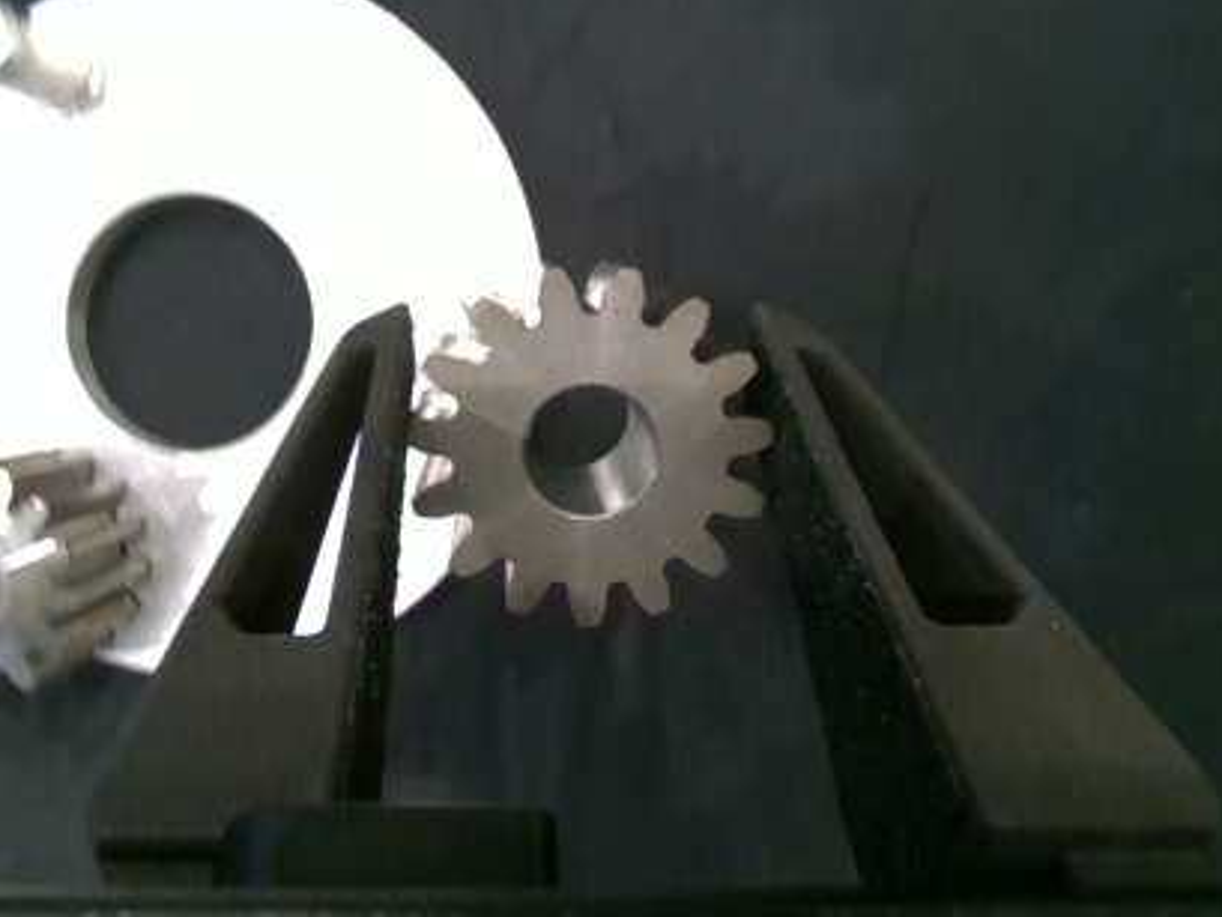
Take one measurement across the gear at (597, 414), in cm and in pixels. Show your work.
Physical span ≈ 3.6 cm
Edge pixels: (563, 585), (626, 271)
Span in the image = sqrt((626 - 563)^2 + (585 - 271)^2) = 320 px
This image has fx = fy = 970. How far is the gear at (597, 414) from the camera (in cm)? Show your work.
Depth = focal length * physical span / span in the image = 970 * 3.6 / 320 = 10.9 cm
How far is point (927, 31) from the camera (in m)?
0.173
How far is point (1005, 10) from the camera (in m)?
0.171
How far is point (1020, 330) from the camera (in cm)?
17.3
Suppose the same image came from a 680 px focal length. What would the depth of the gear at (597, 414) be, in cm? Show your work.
Depth = focal length * physical span / span in the image = 680 * 3.6 / 320 = 7.7 cm
